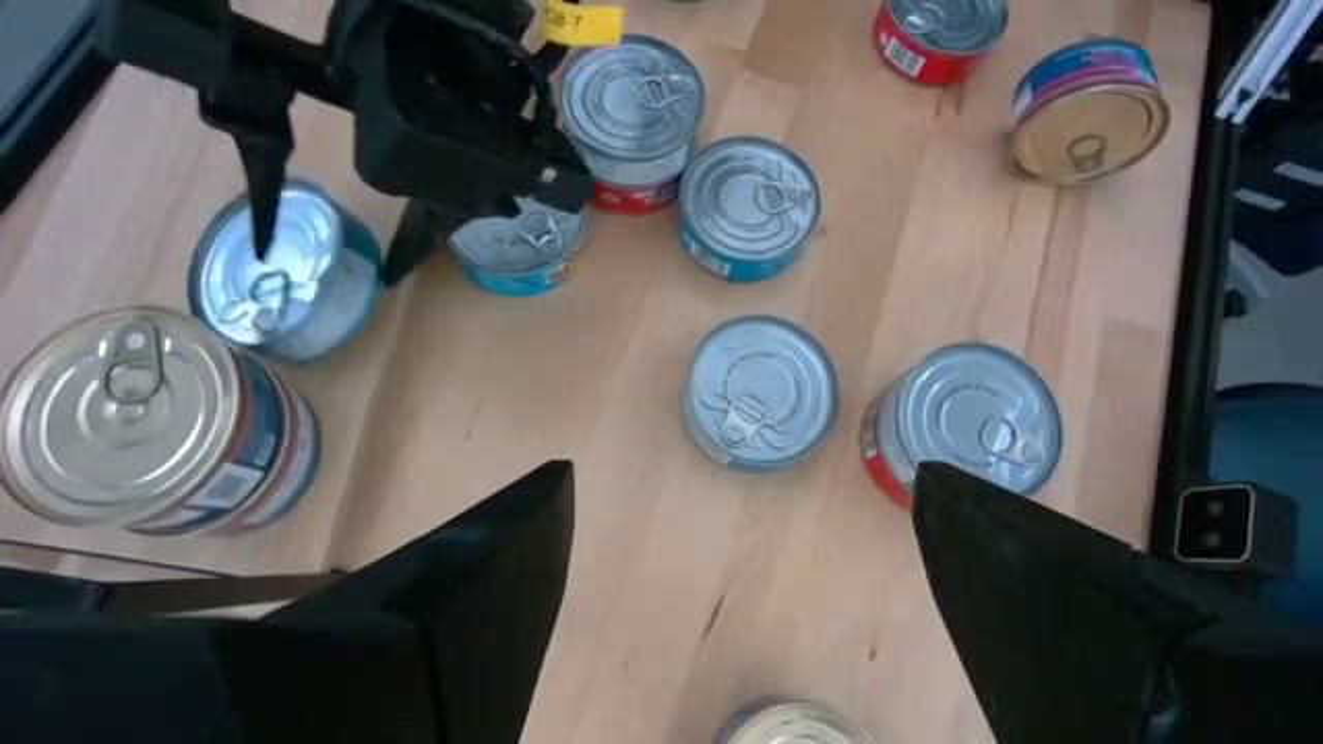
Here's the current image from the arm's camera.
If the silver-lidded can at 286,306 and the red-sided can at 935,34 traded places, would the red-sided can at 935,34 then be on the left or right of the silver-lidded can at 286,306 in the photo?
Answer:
Left.
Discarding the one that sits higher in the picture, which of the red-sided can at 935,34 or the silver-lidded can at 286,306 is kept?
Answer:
The silver-lidded can.
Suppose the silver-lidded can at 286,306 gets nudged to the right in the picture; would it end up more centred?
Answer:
Yes.
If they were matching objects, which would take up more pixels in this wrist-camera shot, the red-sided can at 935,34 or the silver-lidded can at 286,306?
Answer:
The silver-lidded can.
